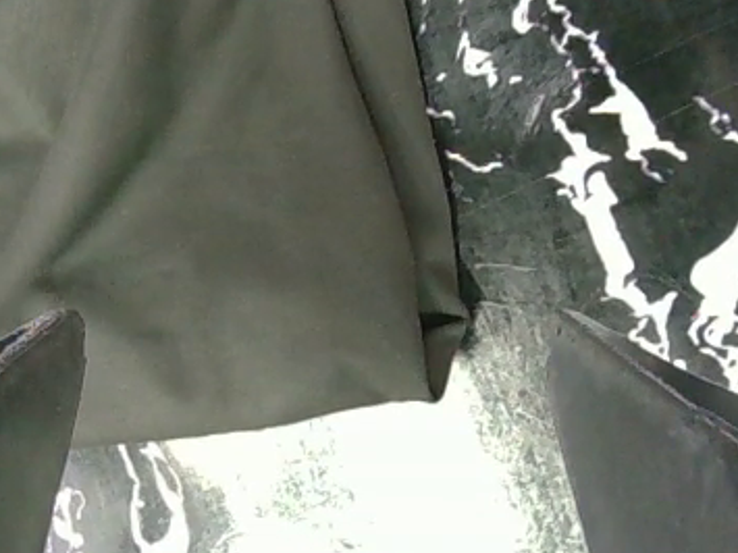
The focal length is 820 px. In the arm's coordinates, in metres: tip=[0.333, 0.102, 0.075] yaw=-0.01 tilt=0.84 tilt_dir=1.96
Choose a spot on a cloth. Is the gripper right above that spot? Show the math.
Cloth: pixel (25, 11)
Spot straight below the gripper: (398, 282)
Offset right in the image ≈ -0.097 m
Offset up in the image ≈ 0.069 m
Image right, in the arm's axes = (cos(yaw), sin(yaw)) = (cos(-0.01), sin(-0.01)) = (1.000, -0.010)
Image up, in the arm's axes = (-sin(yaw), cos(yaw)) = (0.010, 1.000)
Move = offset right × image right + offset up × image up = -0.097 × (1.000, -0.010) + 0.069 × (0.010, 1.000) = (-0.096, 0.070) m
New position = tip + move = (0.333, 0.102) + (-0.096, 0.070) = (0.237, 0.172) m
Length of the move = √((-0.096)² + 0.070²) = 0.119 m
Lined up (within 0.02 m)? 0.119 ≥ 0.02, so no
